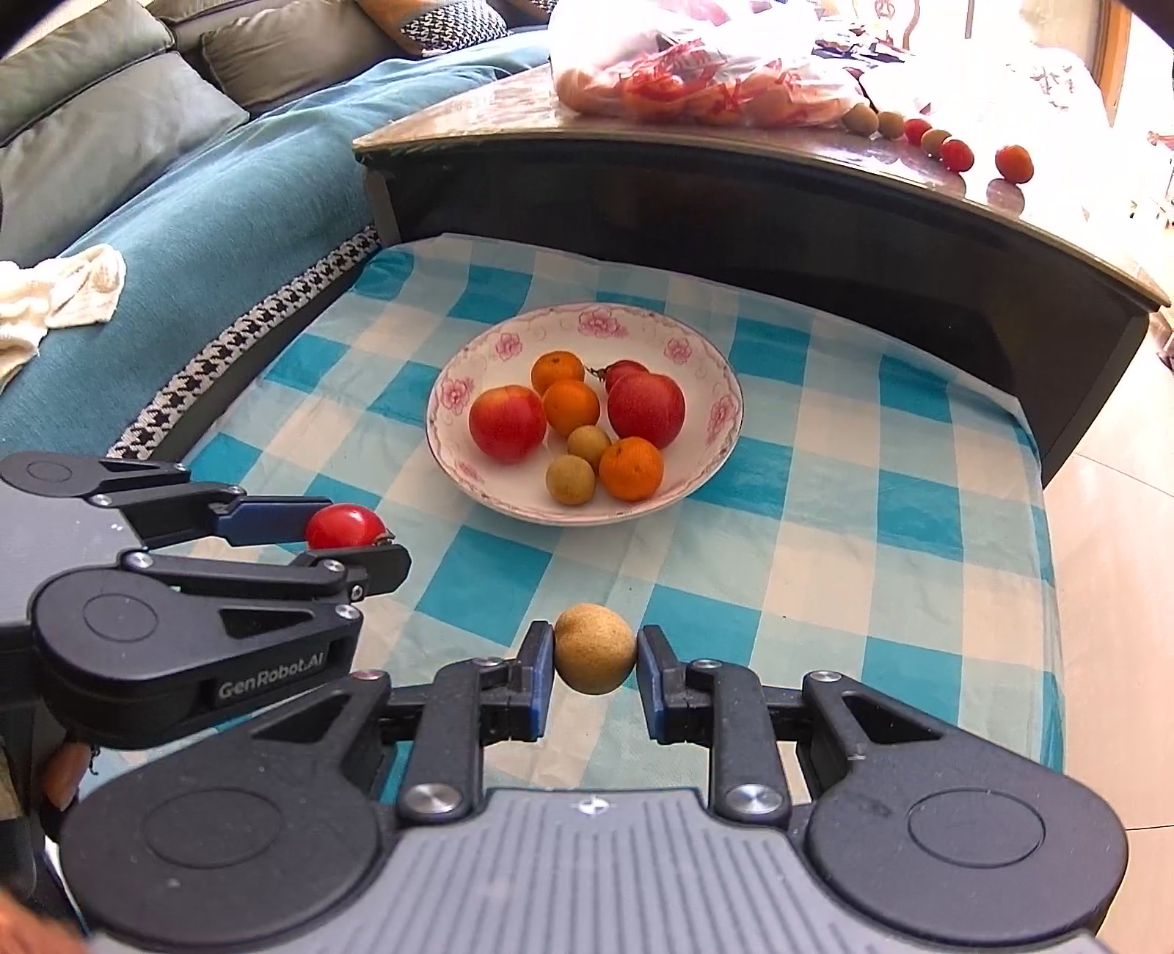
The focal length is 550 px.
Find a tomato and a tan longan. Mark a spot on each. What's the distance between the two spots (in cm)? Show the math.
Tomato: pixel (343, 525), depth ~ 19.0 cm
Tan longan: pixel (593, 648), depth ~ 13.5 cm
Difference across the image ~ 9.7 cm
Depth difference = 19.0 - 13.5 = 5.5 cm
Distance = sqrt(difference across the image**2 + depth difference**2) = sqrt(9.7**2 + 5.5**2) = 11.2 cm
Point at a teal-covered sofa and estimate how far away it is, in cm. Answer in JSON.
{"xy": [184, 206], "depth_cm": 31.0}
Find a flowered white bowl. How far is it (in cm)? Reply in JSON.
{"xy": [705, 382], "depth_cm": 33.1}
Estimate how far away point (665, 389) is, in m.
0.29
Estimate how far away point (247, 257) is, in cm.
33.5
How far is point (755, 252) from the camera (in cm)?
34.9
